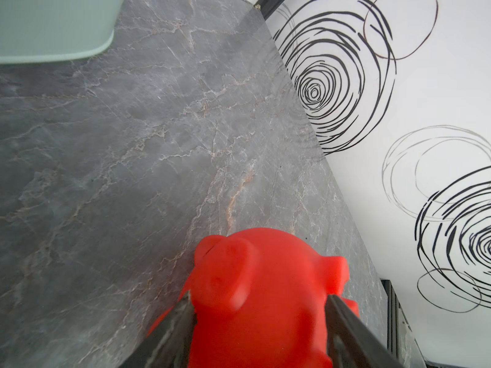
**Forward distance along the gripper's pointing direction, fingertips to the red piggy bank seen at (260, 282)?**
0.6 cm

